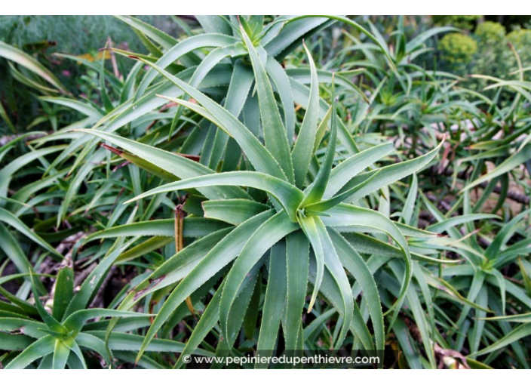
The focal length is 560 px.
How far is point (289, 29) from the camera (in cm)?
99.5
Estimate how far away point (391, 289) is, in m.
1.04
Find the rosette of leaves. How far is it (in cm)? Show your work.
Pixel: (274, 220)
Endpoints: (145, 60), (380, 349)
Apparent span = √((380 − 145)² + (349 − 60)²) = 372 px
Real span ≈ 58.0 cm
Distance = focal length × real span / apparent span = 560 × 58.0 / 372 = 87.3 cm
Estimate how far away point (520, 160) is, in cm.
113.2
